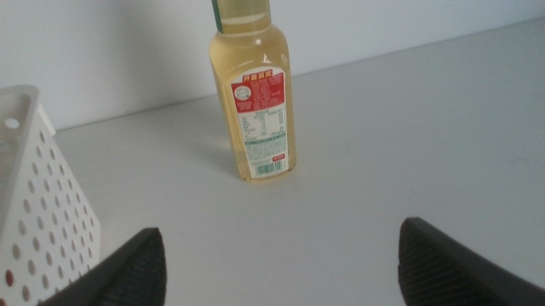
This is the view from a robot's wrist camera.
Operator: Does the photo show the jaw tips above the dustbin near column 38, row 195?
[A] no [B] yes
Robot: A
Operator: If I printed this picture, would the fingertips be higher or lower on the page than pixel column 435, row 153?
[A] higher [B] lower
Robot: B
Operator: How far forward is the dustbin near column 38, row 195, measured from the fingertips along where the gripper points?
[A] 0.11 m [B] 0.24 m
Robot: A
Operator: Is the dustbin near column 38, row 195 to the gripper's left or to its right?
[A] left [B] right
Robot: A
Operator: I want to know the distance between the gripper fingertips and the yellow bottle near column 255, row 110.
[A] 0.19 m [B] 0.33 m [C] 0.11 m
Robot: A
